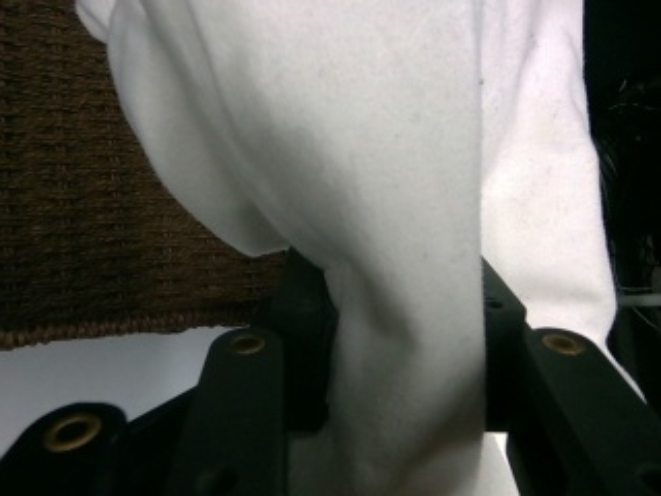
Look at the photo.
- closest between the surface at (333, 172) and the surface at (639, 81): the surface at (333, 172)
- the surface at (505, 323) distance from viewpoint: 76 millimetres
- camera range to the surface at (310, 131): 66 millimetres
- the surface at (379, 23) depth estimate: 63 millimetres
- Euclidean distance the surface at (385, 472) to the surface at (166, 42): 80 millimetres
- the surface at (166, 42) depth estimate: 75 millimetres
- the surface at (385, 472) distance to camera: 74 millimetres
